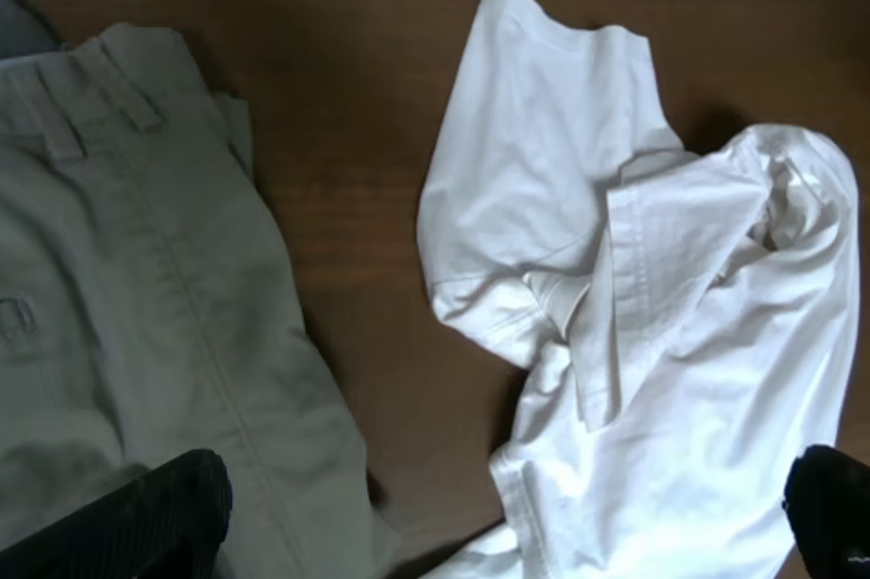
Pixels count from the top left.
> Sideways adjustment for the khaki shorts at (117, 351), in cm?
15.9 to the left
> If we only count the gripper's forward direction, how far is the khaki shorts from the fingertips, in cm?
12.9
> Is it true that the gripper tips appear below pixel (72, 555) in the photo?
no
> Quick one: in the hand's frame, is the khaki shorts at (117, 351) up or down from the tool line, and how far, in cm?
6.3 down
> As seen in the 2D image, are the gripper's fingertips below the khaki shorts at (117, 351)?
yes
